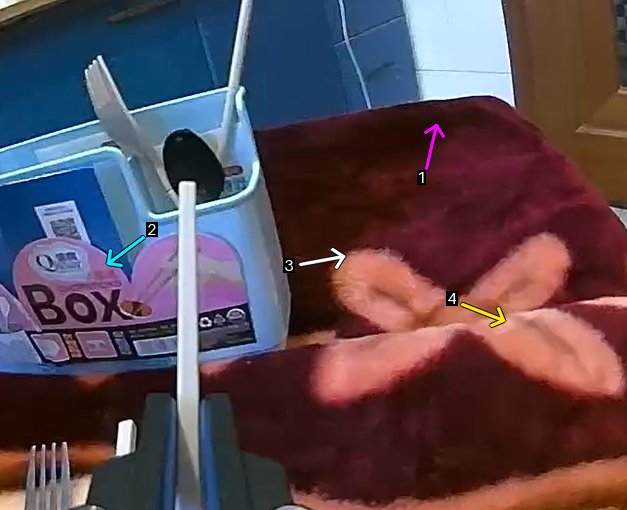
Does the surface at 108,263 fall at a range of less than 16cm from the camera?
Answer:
no
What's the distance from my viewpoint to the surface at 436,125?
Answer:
approximately 48.1cm
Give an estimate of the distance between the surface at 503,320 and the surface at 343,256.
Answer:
approximately 11.1cm
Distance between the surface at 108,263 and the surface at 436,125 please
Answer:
approximately 33.3cm
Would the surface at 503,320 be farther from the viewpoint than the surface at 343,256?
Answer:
no
